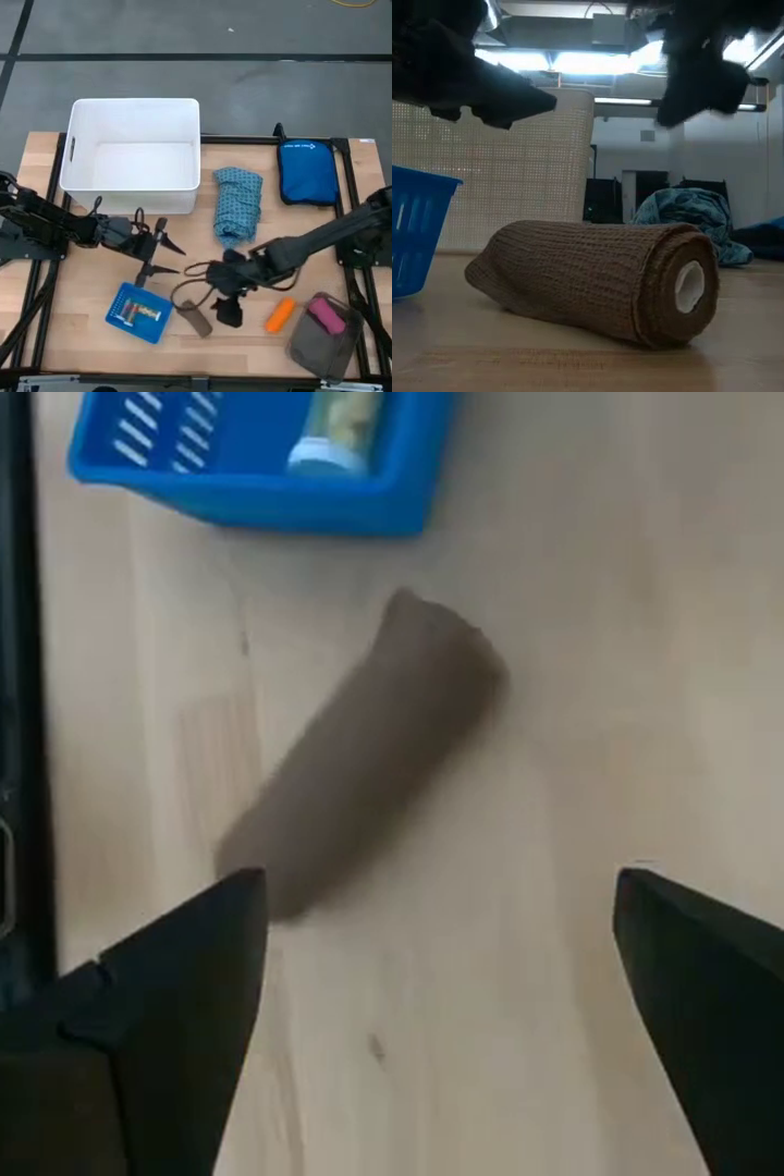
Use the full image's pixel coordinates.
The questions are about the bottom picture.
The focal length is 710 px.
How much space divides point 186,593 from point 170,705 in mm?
44

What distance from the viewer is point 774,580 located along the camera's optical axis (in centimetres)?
20.6

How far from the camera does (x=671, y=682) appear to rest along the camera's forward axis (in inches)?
8.32

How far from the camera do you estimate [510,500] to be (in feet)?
0.772

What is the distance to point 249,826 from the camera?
0.792 feet

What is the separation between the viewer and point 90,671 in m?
0.279

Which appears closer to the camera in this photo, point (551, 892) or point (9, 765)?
point (551, 892)

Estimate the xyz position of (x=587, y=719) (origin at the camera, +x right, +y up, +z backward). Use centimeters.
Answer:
(6.0, 2.0, -21.8)

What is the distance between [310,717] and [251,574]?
6.2cm

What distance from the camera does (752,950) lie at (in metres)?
0.077

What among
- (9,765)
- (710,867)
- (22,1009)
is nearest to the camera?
(22,1009)

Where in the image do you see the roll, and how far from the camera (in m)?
[369,749], 0.226 m

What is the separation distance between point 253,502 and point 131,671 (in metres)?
0.092

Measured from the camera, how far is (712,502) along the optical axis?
21.4cm

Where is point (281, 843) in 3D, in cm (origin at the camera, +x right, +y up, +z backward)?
(-3.6, -2.0, -23.1)

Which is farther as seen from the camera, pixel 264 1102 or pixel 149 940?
pixel 264 1102

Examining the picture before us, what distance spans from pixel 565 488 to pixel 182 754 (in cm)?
16.2

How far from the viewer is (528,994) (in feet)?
0.699
